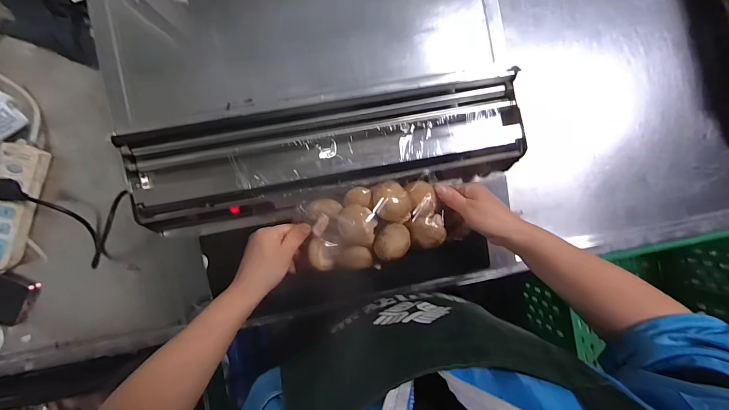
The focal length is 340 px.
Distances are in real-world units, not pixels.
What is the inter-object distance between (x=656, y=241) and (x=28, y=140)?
1.032 m

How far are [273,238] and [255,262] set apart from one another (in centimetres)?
3.4

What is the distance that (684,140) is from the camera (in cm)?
62.1

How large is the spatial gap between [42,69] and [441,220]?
669 mm

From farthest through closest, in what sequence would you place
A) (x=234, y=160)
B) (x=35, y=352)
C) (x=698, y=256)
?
(x=698, y=256), (x=35, y=352), (x=234, y=160)

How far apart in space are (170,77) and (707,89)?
91.3 centimetres

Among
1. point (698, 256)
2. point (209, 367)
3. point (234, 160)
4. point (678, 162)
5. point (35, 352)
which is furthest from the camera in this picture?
point (698, 256)

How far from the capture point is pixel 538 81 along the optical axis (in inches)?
23.50

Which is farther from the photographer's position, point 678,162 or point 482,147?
point 678,162

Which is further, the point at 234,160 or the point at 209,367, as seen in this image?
the point at 234,160

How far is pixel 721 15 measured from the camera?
1.982 ft

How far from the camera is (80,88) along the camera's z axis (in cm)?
53.6

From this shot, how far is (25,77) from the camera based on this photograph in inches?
21.06

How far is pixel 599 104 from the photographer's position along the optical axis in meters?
0.607

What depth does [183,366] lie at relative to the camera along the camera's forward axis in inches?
13.19

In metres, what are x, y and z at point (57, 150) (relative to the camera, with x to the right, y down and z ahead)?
(-0.499, -0.088, 0.547)

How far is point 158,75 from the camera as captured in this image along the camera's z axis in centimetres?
39.7

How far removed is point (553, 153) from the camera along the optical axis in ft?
2.019

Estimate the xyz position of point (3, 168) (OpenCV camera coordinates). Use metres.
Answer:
(-0.541, -0.055, 0.505)

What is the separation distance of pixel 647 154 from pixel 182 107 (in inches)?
30.16

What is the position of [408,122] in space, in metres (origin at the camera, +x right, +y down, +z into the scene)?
(0.054, -0.102, 0.413)

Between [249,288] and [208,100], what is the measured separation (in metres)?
0.225
